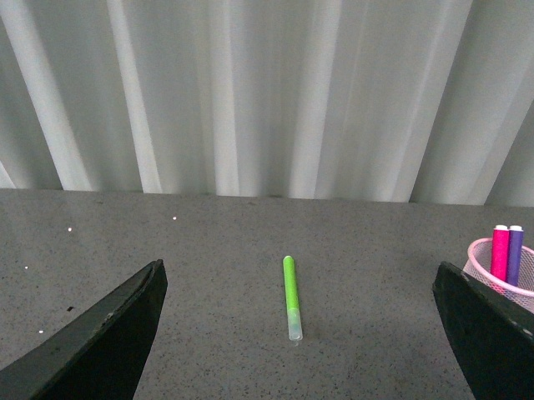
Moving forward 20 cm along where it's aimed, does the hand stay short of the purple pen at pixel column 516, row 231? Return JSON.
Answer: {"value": true}
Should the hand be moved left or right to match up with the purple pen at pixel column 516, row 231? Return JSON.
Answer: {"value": "right"}
